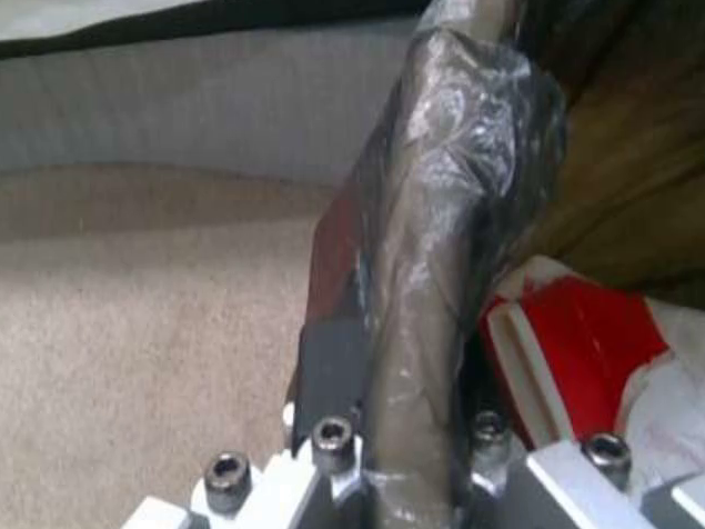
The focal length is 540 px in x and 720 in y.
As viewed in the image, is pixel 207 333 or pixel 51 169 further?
pixel 51 169

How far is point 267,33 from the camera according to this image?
0.580 metres

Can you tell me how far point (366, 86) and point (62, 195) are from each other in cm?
44.3

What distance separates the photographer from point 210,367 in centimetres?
58.3

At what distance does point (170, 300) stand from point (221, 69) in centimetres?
21.0

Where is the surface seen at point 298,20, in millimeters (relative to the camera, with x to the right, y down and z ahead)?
(-57, -188, 562)

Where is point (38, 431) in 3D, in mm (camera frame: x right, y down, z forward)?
(-333, 132, 554)

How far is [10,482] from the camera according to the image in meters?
0.527

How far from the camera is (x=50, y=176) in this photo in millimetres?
752

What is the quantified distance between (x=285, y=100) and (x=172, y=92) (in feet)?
0.476

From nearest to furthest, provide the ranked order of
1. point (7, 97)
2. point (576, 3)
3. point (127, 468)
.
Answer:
point (576, 3), point (127, 468), point (7, 97)

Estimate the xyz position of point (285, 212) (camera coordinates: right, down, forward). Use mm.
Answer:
(-86, -49, 690)

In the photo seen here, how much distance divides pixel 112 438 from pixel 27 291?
21.6 cm

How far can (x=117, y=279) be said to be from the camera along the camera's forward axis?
0.651 m

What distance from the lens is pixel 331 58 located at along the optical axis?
58.7 centimetres

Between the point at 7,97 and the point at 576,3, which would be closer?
the point at 576,3

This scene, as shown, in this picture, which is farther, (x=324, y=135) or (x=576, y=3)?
(x=324, y=135)

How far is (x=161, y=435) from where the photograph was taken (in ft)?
1.792

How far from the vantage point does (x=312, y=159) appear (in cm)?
67.5

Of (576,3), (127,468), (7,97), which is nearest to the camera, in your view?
(576,3)

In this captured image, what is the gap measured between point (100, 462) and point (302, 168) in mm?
345

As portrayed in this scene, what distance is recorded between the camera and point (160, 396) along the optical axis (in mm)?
568

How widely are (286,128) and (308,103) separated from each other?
0.134 ft
